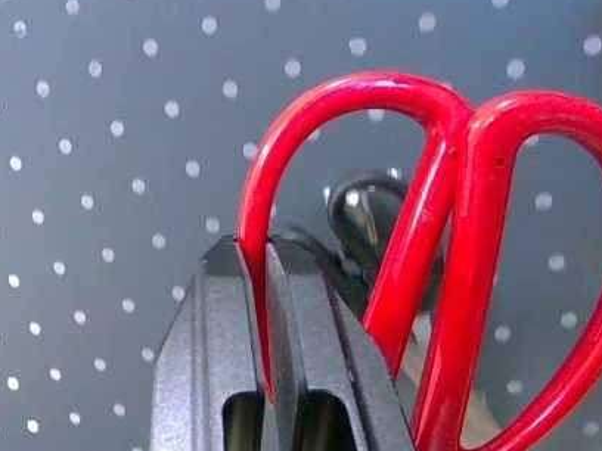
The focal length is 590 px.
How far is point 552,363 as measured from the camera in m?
0.198

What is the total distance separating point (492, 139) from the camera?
0.496 feet

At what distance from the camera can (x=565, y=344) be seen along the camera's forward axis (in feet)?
0.643

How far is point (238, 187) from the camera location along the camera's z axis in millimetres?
211

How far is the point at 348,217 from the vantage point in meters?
0.201

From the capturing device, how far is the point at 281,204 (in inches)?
8.23

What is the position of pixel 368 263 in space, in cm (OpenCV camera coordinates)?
(2.2, 1.3, 20.1)

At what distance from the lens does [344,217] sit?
0.201 m

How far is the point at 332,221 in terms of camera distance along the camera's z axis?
20.4 cm

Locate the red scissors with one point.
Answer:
[551, 180]
